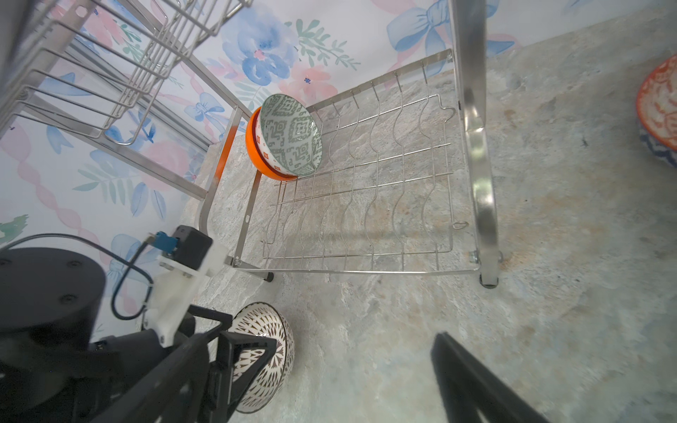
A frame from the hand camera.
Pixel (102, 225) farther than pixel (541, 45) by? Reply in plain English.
About 0.261 metres.
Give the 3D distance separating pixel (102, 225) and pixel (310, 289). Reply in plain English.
About 0.560 metres apart.
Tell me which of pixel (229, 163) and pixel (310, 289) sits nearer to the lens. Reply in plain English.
Pixel (310, 289) is closest.
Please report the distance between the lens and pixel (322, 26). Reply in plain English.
Depth: 0.385 metres.
